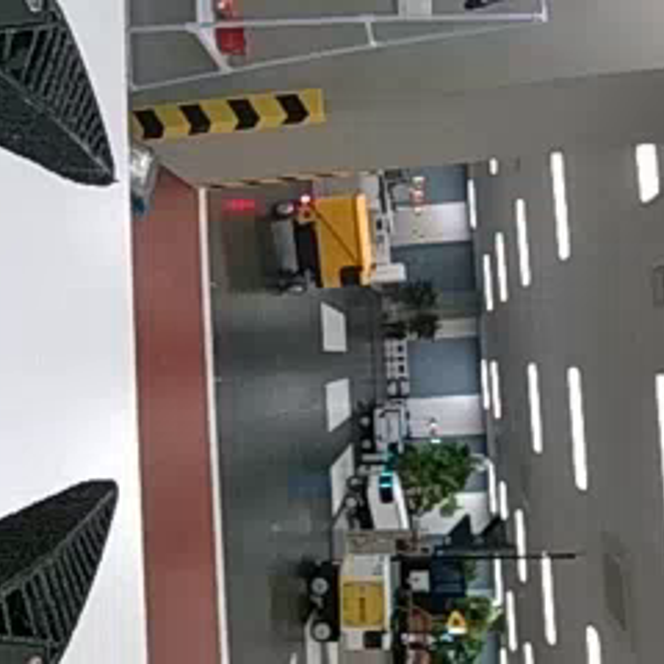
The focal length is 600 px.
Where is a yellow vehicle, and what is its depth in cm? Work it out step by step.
Location: (325, 225)
Opposite edges: (320, 199), (326, 285)
Size in pixels = sqrt((326 - 320)^2 + (285 - 199)^2) = 86 px
True size ≈ 68.3 cm
Depth = focal length * true size / size in pixels = 600 * 68.3 / 86 = 476.5 cm
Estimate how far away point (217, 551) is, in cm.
320.1
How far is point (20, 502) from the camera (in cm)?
45.5
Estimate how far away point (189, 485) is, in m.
2.89
